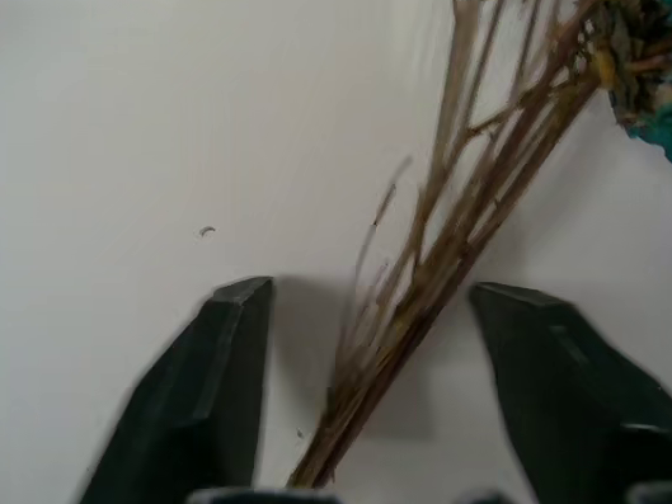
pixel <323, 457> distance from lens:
0.103 m
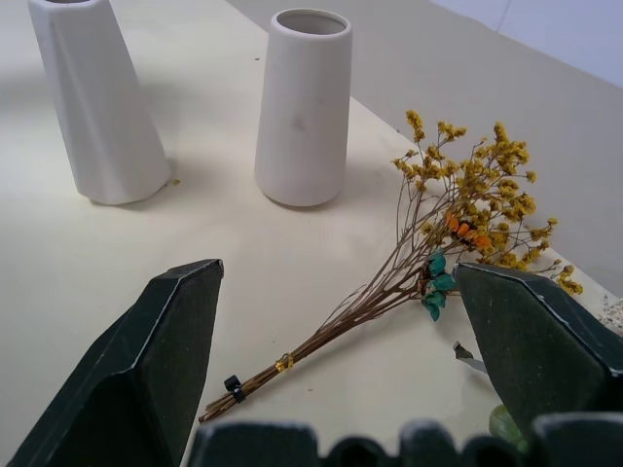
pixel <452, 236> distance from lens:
0.270 m
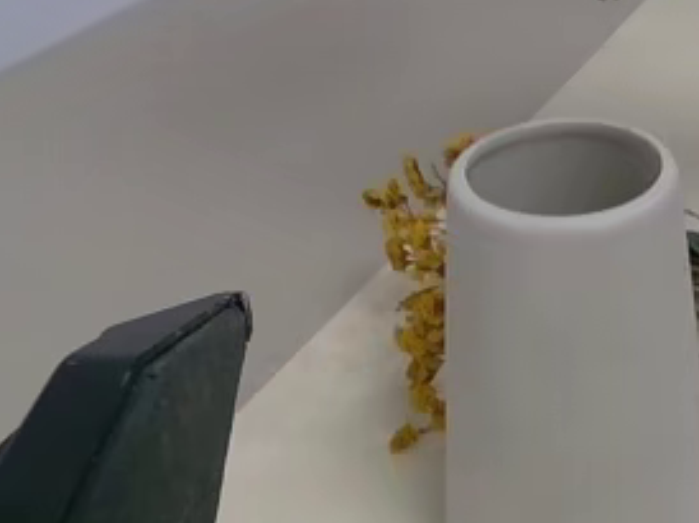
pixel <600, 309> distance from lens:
0.224 m
